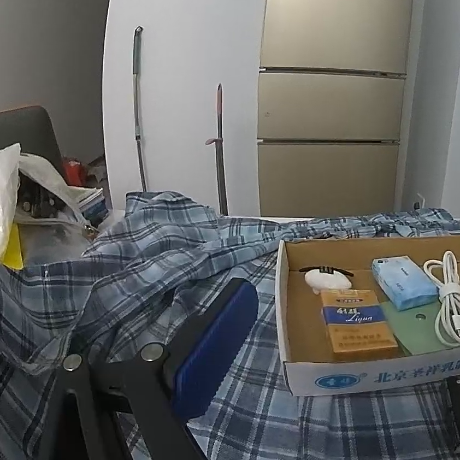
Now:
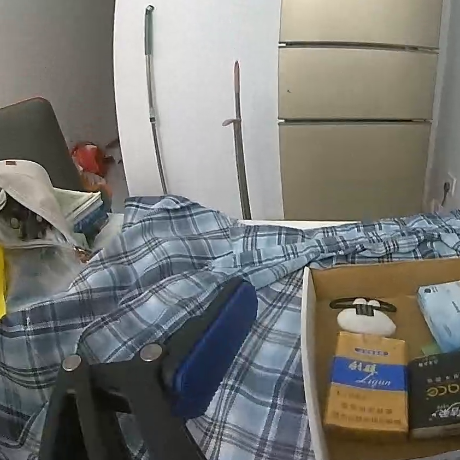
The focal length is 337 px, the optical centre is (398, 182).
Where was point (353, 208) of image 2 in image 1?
hidden
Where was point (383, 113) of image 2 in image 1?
[354, 135]
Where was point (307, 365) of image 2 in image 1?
[279, 299]
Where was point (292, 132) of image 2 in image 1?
[270, 151]
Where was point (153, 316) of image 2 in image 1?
[154, 277]
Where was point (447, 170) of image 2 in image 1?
[416, 190]
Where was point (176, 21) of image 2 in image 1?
[163, 43]
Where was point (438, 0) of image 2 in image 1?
[406, 29]
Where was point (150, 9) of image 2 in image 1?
[139, 30]
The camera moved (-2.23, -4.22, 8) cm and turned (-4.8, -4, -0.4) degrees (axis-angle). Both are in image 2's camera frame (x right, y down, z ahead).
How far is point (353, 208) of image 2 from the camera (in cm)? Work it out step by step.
Match in image 1: hidden, so can't triangulate
Depth ≈ 121.9 cm
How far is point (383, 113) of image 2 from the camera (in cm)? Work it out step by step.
Match in image 1: (354, 135)
Lens distortion: small
With the camera's turn undone = (354, 135) rotated by (4.8, 4, 0.4) degrees = (378, 106)
Parallax in y = 106 - 113 = -7 px, too small to triangulate
Depth ≈ 111.3 cm
